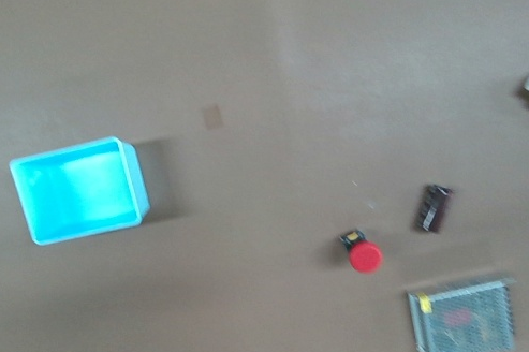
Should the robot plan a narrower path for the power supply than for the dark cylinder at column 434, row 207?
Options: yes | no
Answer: no
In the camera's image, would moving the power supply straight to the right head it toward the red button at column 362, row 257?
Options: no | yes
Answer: no
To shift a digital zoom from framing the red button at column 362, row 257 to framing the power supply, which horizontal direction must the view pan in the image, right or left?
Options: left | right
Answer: right
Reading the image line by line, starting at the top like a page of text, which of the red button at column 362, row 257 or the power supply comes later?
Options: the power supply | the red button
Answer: the power supply
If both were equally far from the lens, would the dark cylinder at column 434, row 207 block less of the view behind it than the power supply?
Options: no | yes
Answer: yes
